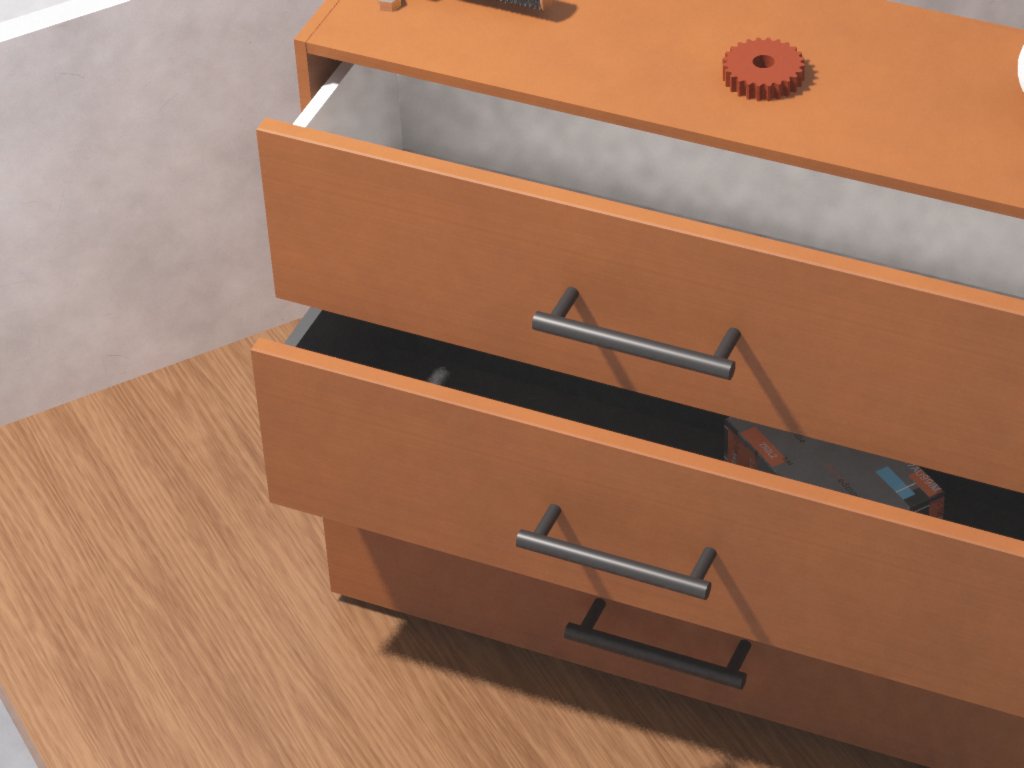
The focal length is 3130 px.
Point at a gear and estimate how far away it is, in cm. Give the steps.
Pixel: (763, 69)
Edge pixels: (723, 69), (804, 69)
Apparent size = 804 − 723 = 81 px
Physical size ≈ 4.6 cm
Distance = focal length × physical size ÷ apparent size = 3130 × 4.6 ÷ 81 = 177.8 cm
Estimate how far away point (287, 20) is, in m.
2.139
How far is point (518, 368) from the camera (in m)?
2.017
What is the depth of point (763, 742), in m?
1.985
